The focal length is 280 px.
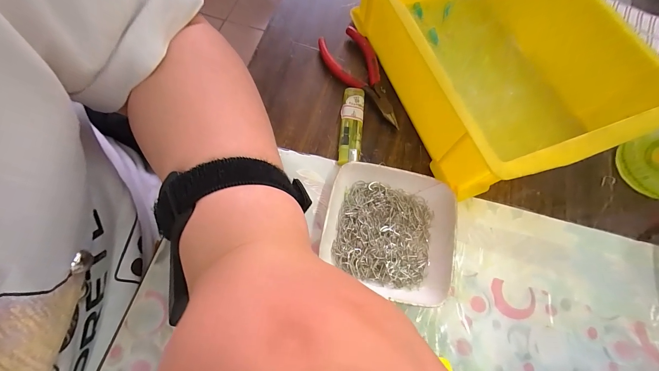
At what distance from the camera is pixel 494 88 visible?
0.923 feet

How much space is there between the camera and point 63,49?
0.14 meters

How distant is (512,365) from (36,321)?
11.36 inches

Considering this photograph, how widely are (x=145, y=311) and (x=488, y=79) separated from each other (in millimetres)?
363

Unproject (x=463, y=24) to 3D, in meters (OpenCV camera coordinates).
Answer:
(0.148, -0.177, 0.312)

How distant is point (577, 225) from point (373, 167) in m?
0.19

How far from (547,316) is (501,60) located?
0.25m

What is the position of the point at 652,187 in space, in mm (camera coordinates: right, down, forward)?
(281, 2, 245)

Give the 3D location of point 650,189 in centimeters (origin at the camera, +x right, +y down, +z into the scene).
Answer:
(28.2, 0.4, 24.7)

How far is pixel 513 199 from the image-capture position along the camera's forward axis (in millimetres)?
250

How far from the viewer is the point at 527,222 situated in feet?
0.80

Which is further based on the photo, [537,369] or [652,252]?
[652,252]

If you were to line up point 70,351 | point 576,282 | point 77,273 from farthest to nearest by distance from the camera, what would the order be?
point 576,282, point 70,351, point 77,273

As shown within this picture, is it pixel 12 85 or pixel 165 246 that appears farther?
pixel 165 246

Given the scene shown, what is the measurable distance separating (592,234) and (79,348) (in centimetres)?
40.6

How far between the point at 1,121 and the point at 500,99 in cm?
35.7

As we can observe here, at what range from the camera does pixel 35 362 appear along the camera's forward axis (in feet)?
0.47

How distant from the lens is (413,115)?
268 mm

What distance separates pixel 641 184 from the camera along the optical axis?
24.9cm

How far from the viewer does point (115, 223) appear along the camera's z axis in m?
0.24

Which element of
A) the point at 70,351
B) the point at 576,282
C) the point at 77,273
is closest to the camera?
the point at 77,273

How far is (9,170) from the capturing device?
0.458 feet

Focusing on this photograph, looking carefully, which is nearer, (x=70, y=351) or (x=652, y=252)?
(x=70, y=351)
